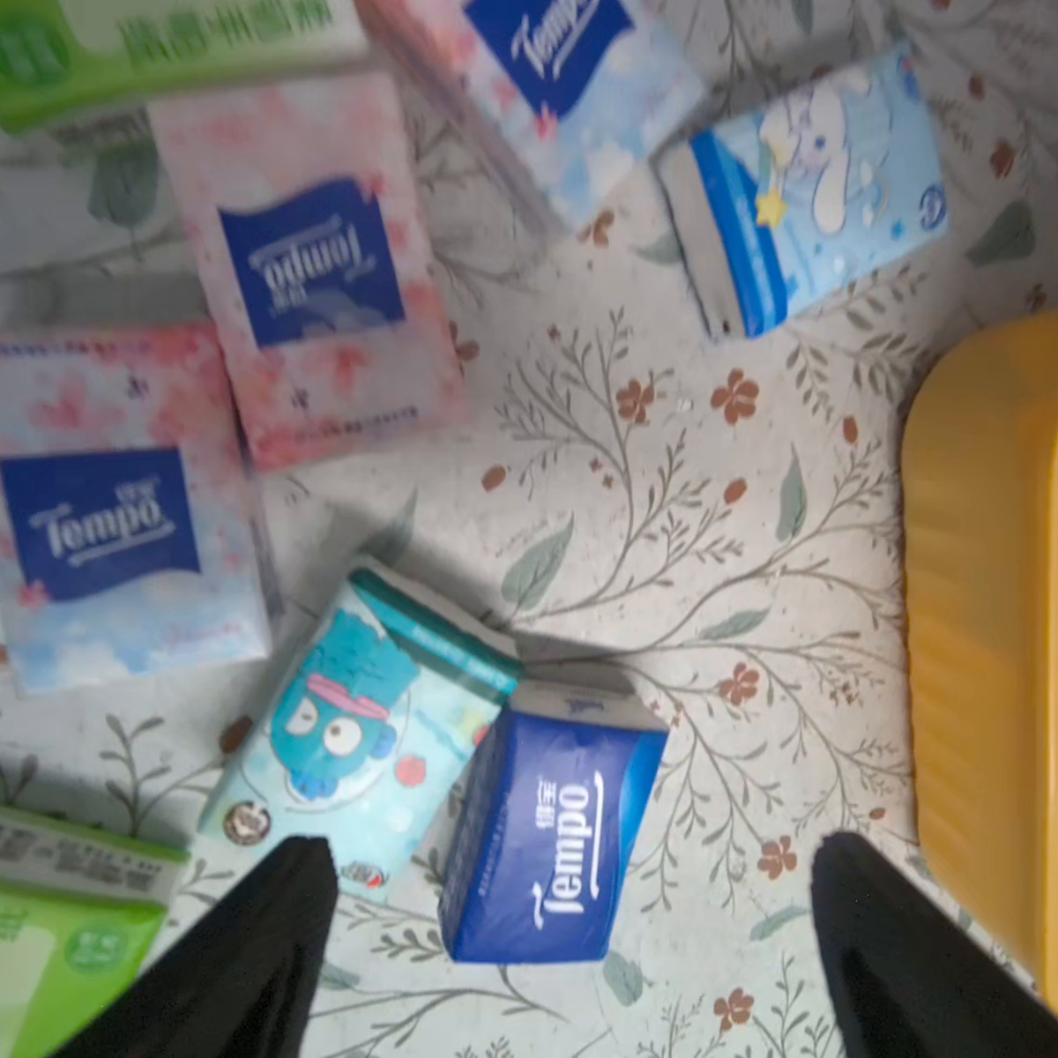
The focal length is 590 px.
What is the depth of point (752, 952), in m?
0.240
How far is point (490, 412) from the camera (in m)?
0.175
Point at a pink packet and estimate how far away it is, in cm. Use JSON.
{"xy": [285, 160], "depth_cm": 12.4}
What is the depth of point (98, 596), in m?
0.128
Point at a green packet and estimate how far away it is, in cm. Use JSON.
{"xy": [62, 56], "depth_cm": 11.2}
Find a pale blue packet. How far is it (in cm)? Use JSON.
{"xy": [808, 196], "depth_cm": 16.1}
